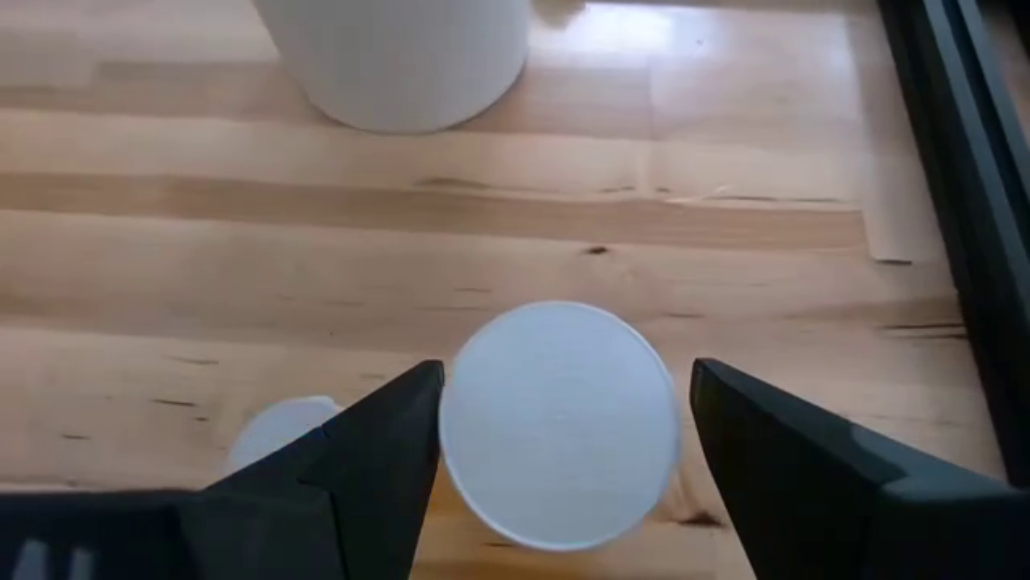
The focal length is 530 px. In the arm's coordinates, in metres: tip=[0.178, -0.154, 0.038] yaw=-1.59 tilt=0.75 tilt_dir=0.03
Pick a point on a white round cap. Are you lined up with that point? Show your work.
White round cap: pixel (559, 405)
Spot straight below the gripper: (580, 381)
Error right in the image ~ -0.005 m
Error up in the image ~ -0.007 m
Image right, in the arm's axes = (cos(yaw), sin(yaw)) = (cos(-1.59), sin(-1.59)) = (-0.019, -1.000)
Image up, in the arm's axes = (-sin(yaw), cos(yaw)) = (1.000, -0.019)
Move = error right * image right + error up * image up = -0.005 * (-0.019, -1.000) + (-0.007) * (1.000, -0.019) = (-0.007, 0.005) m
New position = tip + move = (0.178, -0.154) + (-0.007, 0.005) = (0.171, -0.149) m
Distance to move = sqrt((-0.007)**2 + 0.005**2) = 0.009 m
Lined up (within 0.02 m)? 0.009 < 0.02, so yes
